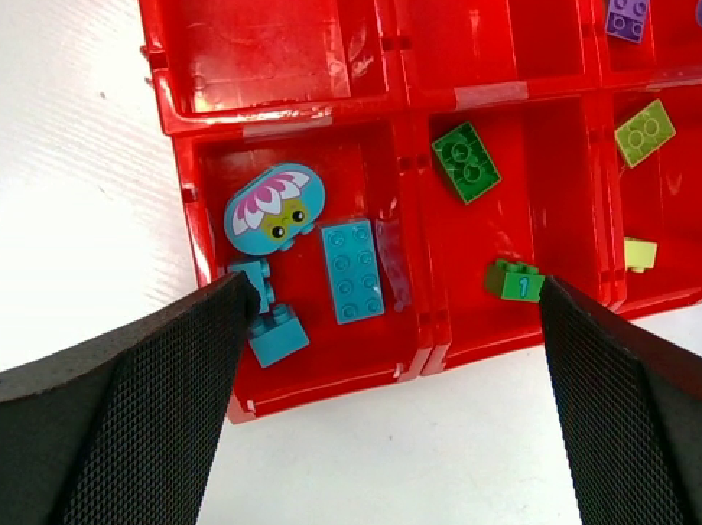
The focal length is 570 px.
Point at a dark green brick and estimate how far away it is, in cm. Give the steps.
Location: (468, 162)
Edge pixels: (447, 131), (483, 194)
Apparent size = √((483 − 447)² + (194 − 131)²) = 73 px
True size ≈ 4.8 cm
Depth = focal length × true size / apparent size = 570 × 4.8 / 73 = 37.5 cm
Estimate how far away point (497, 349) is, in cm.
38.0
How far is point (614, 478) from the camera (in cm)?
9.4
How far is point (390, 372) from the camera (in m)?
0.355
